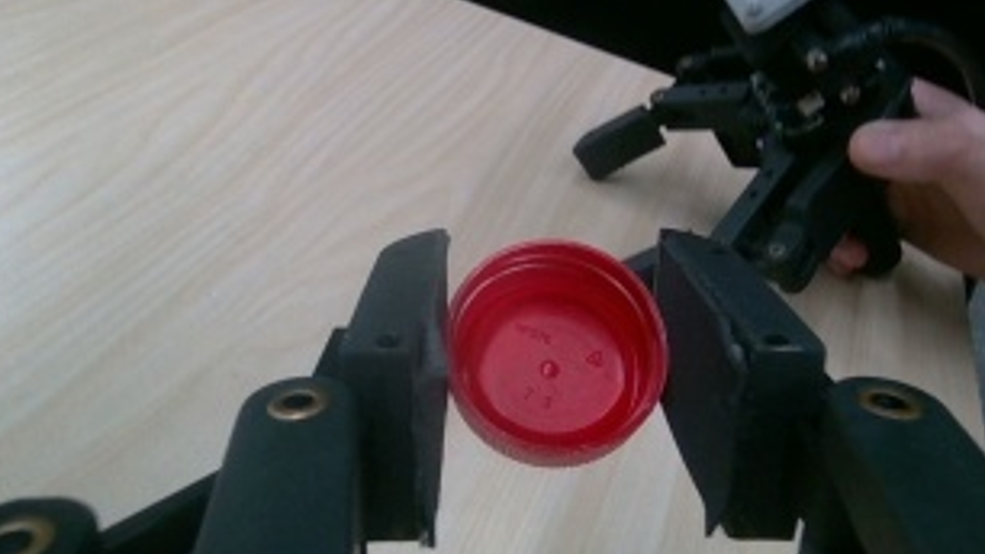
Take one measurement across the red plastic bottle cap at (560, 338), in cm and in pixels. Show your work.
Real size ~ 3.0 cm
Edge pixels: (560, 239), (560, 465)
Size in the image = 465 - 239 = 226 px
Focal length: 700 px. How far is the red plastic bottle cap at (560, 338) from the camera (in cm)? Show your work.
Distance from the camera = focal length * real size / size in the image = 700 * 3.0 / 226 = 9.3 cm
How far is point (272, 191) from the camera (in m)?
0.297
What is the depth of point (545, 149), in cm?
35.8
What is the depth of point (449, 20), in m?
0.444
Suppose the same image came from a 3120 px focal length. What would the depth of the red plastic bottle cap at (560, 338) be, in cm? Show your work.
Distance from the camera = focal length * real size / size in the image = 3120 * 3.0 / 226 = 41.4 cm
